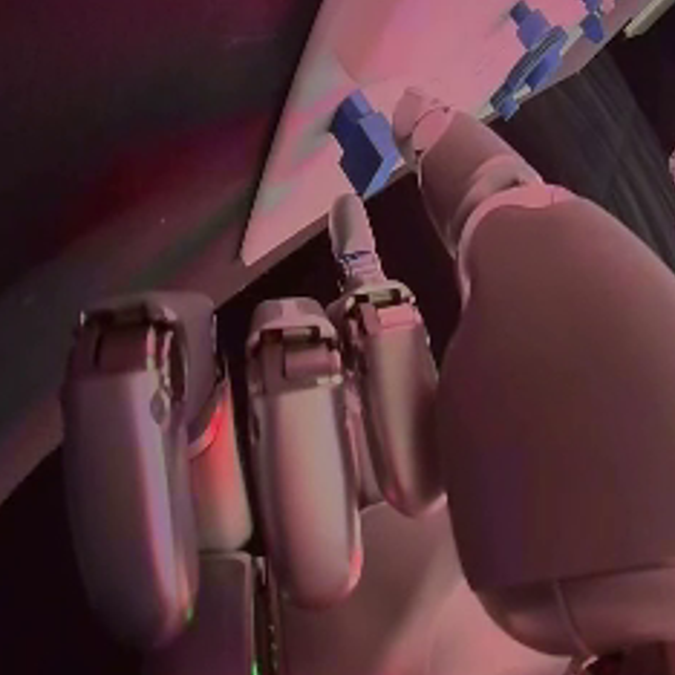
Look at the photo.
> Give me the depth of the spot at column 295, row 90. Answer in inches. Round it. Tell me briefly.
4 inches or so.
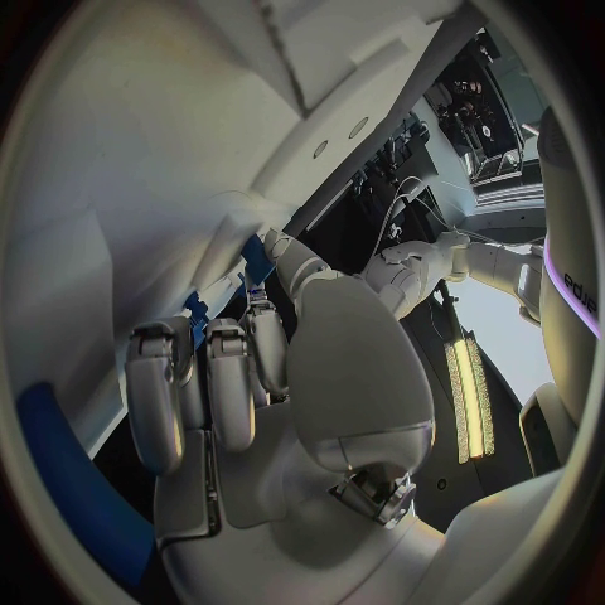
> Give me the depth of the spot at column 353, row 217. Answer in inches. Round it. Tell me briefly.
88 inches or so.
